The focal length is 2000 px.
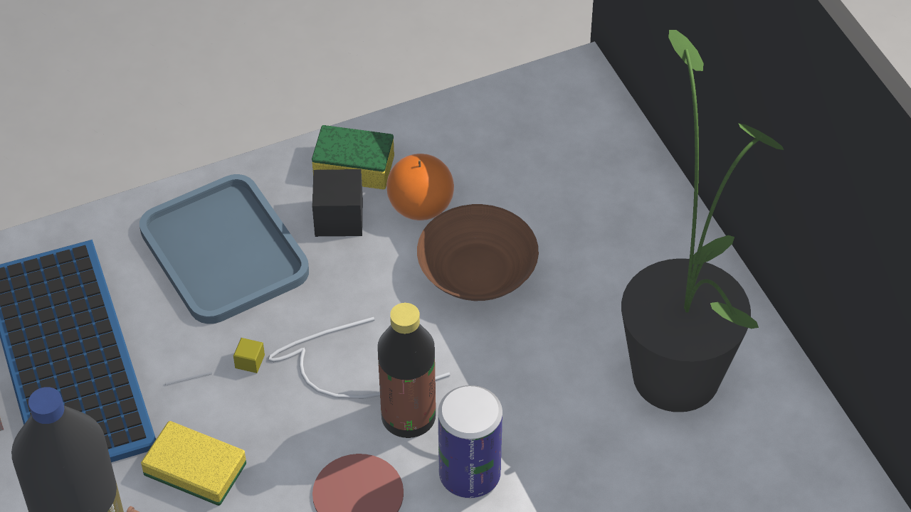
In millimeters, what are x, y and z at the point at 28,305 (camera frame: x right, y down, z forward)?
(-483, 56, 2256)

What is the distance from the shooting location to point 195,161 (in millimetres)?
3338

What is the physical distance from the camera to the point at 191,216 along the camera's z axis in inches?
92.75

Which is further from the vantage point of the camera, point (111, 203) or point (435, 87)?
point (435, 87)

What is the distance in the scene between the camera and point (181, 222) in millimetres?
2351

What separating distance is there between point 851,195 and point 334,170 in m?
0.633

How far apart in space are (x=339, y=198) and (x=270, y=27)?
1291 millimetres

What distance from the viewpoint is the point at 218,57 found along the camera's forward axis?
11.450 feet

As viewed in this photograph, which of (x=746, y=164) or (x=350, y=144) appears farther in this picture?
(x=350, y=144)

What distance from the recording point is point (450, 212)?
231.6 cm

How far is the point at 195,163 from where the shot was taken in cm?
333.5

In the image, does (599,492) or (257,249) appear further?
(257,249)

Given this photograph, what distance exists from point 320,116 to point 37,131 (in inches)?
18.86

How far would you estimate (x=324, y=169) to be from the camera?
7.787ft

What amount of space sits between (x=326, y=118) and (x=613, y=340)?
4.146 feet

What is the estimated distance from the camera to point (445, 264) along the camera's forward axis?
90.87 inches

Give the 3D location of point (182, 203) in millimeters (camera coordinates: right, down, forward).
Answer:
(-322, -63, 2360)
